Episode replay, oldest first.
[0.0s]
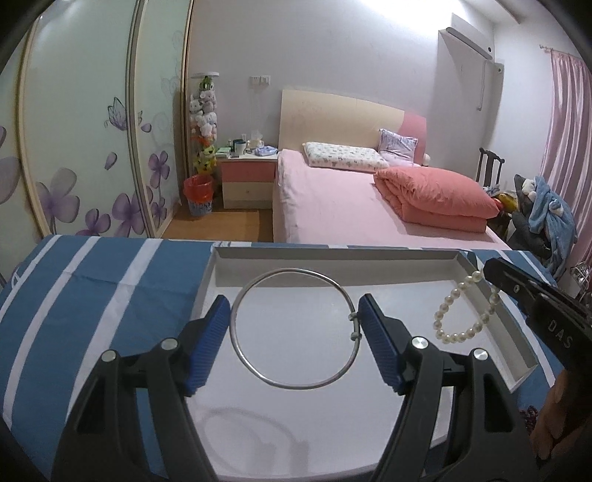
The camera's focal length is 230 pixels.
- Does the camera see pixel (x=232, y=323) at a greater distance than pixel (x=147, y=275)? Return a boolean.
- false
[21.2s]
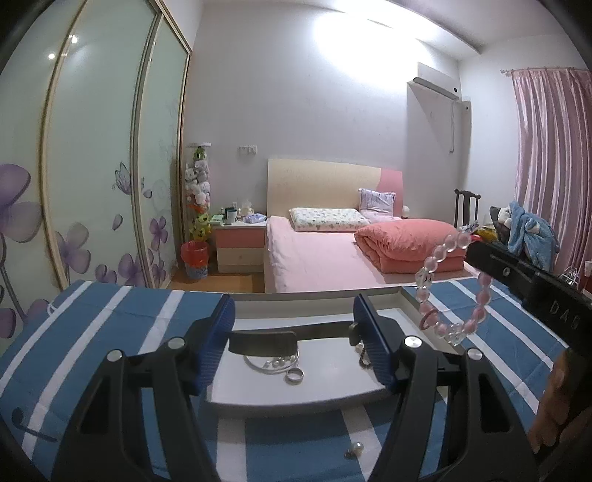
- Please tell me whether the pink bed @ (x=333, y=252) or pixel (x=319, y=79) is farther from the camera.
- pixel (x=319, y=79)
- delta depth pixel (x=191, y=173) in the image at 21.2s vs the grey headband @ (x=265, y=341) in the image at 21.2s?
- 171cm
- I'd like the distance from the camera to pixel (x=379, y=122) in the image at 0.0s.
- 181cm
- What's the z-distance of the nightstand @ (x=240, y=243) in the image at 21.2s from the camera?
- 195cm
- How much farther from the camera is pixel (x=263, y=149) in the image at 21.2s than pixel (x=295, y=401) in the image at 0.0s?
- 192cm
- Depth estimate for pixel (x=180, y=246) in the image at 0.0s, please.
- 28cm
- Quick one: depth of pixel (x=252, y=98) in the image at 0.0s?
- 168cm
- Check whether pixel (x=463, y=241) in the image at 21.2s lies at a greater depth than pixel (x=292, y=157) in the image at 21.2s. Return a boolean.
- false
